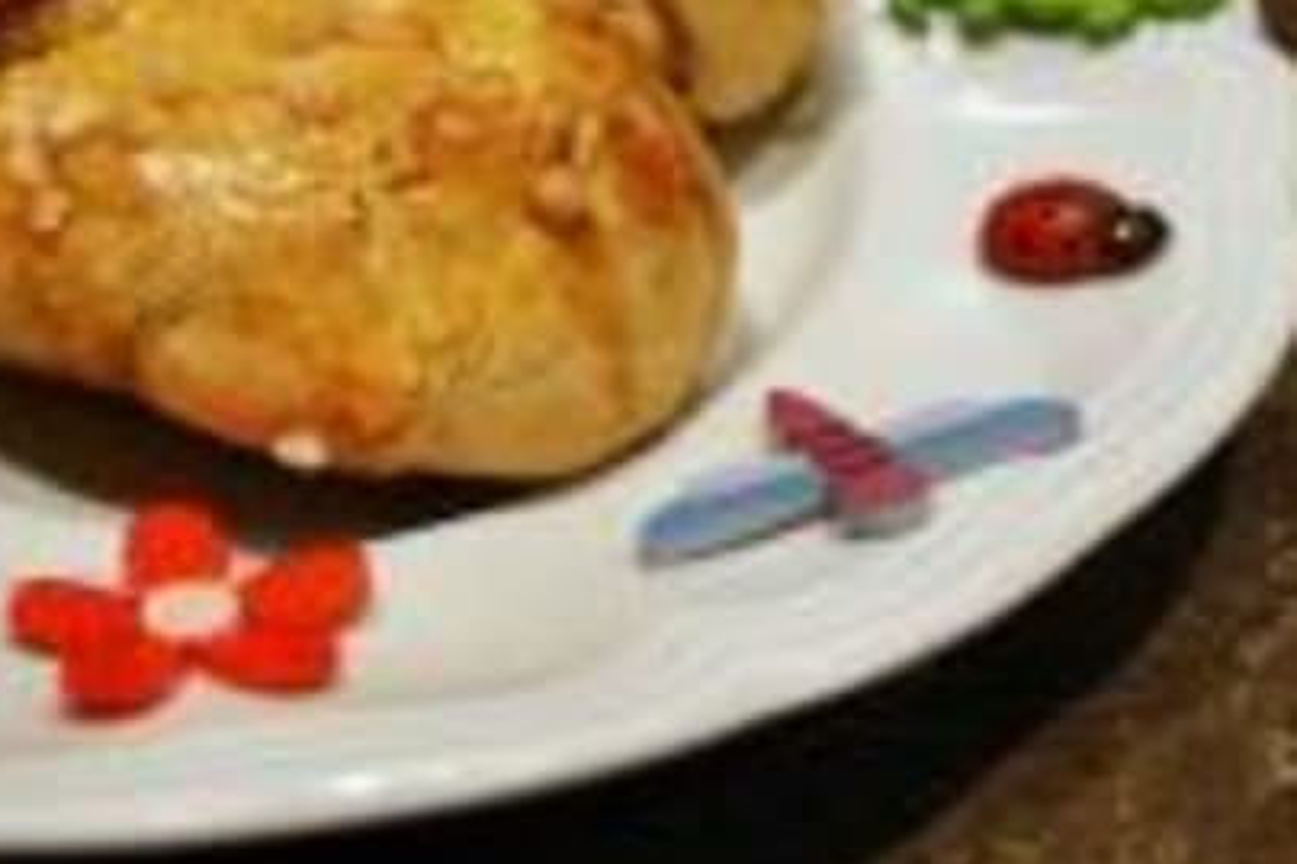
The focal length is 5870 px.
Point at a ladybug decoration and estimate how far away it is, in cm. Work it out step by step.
Position in the image: (1067, 232)
Edge pixels: (980, 232), (1166, 229)
Apparent span = √((1166 − 980)² + (232 − 229)²) = 186 px
Actual span ≈ 2.0 cm
Depth = focal length × actual span ÷ apparent span = 5870 × 2.0 ÷ 186 = 63.1 cm
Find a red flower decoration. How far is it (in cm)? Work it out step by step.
Position in the image: (191, 615)
Edge pixels: (8, 634), (367, 599)
Apparent span = √((367 − 8)² + (634 − 599)²) = 361 px
Actual span ≈ 3.5 cm
Depth = focal length × actual span ÷ apparent span = 5870 × 3.5 ÷ 361 = 56.9 cm
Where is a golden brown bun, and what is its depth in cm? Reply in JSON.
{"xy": [325, 200], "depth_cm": 59.8}
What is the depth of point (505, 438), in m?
0.595
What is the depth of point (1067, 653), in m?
0.601
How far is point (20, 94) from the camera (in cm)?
61.6
